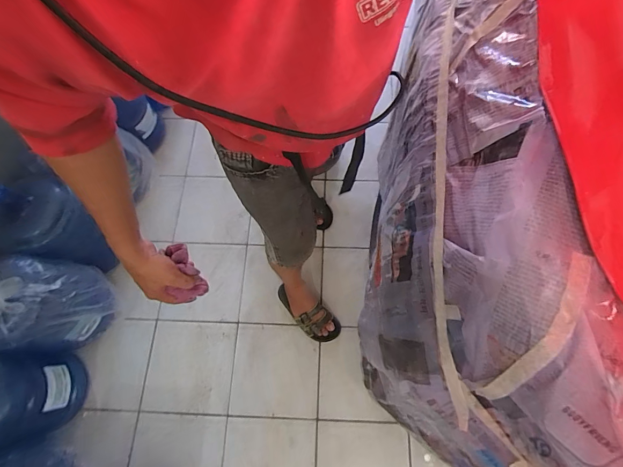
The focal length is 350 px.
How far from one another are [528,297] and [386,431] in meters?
0.97

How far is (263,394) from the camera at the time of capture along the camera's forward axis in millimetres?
1187

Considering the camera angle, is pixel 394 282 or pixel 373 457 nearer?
pixel 394 282

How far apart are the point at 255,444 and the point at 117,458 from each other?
427mm

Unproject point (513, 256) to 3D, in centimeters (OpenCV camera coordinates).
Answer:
(21.7, 2.4, 36.6)

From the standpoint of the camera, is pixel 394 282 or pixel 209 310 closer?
pixel 394 282

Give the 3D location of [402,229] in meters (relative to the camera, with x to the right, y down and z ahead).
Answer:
(0.157, -0.008, 0.592)

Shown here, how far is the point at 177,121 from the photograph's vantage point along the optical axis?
4.919 ft

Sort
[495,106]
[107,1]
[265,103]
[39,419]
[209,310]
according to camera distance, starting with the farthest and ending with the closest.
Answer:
[209,310] > [39,419] > [495,106] > [265,103] > [107,1]

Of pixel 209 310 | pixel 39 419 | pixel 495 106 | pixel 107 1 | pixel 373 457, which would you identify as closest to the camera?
pixel 107 1

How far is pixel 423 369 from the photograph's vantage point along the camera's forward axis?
507 mm

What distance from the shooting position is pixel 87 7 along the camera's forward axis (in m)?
0.21

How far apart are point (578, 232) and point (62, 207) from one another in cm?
131.9

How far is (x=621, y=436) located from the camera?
32.2 cm

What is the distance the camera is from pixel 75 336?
1.13 meters

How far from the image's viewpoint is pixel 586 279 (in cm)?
34.4

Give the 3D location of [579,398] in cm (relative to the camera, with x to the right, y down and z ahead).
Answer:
(26.1, 15.9, 33.5)

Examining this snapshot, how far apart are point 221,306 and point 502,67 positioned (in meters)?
1.14

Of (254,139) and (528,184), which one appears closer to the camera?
(528,184)

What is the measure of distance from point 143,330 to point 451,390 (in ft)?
3.83

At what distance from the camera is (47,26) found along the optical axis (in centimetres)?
21.9

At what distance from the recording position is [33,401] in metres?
0.96

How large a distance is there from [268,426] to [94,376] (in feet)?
1.98
